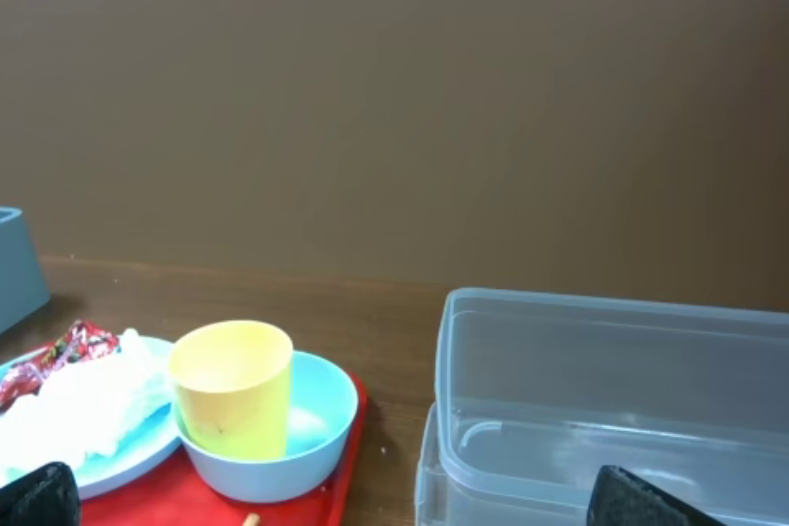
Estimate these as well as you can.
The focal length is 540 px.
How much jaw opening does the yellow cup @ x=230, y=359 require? about 6.3 centimeters
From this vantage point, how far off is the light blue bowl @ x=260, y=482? about 31.0 centimeters
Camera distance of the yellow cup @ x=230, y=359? about 34.6 centimeters
